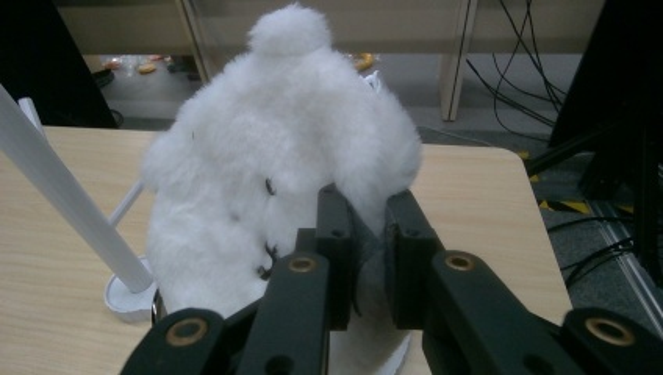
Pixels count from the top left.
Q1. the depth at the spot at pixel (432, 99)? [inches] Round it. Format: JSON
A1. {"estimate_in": 72}

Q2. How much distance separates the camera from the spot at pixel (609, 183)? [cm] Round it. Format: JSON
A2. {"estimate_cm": 108}

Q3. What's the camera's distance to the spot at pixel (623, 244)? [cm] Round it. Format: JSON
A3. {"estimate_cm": 98}

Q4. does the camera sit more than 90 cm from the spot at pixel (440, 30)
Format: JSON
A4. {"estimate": true}

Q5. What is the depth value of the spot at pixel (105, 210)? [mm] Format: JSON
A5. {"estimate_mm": 385}

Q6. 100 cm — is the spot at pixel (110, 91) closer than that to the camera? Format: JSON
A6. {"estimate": false}

